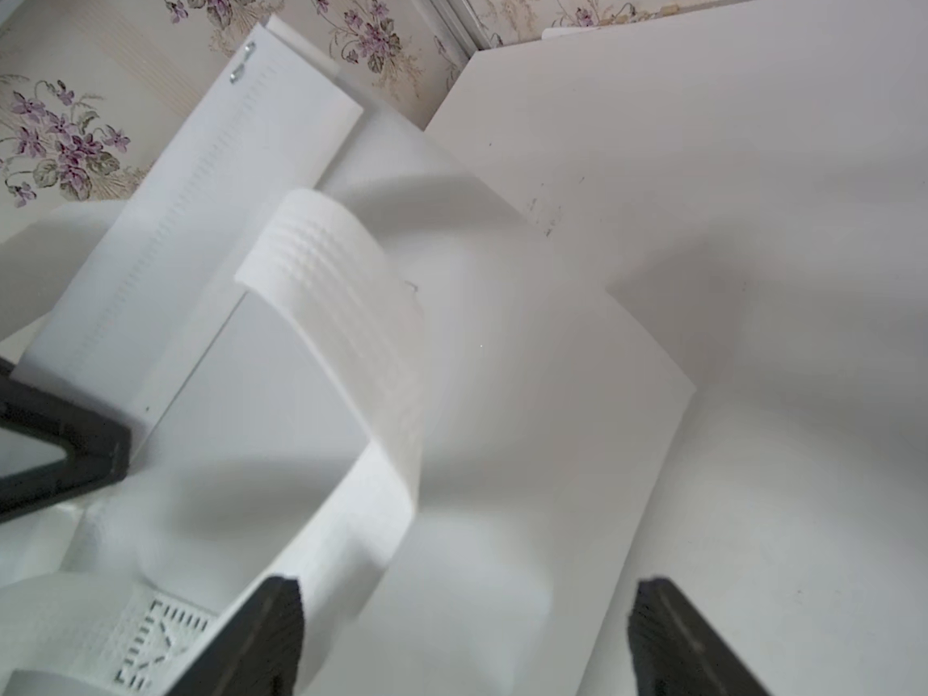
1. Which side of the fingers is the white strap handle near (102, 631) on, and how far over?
left by 9.5 centimeters
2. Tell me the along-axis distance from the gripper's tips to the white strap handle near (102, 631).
2.9 centimeters
